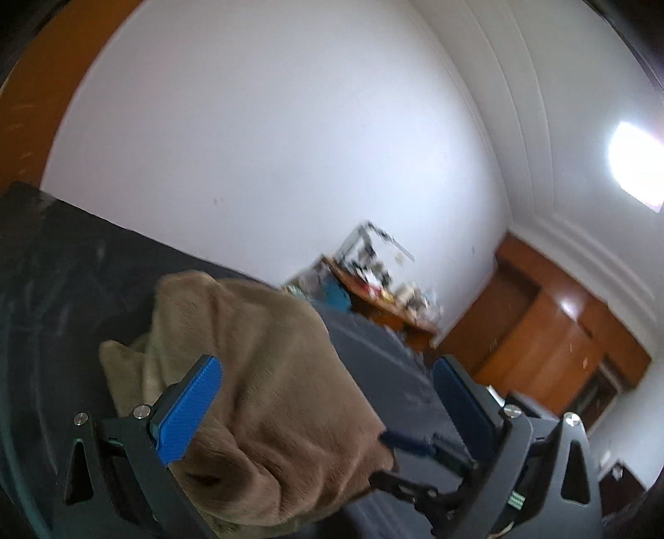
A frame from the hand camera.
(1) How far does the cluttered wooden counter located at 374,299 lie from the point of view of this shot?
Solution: 186.6 centimetres
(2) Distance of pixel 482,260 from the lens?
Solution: 340.6 centimetres
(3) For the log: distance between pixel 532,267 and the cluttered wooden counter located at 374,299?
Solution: 292.7 centimetres
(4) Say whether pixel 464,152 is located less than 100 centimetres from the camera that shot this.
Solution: No
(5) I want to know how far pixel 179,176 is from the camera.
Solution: 121.2 centimetres
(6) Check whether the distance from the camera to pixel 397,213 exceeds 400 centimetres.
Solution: No
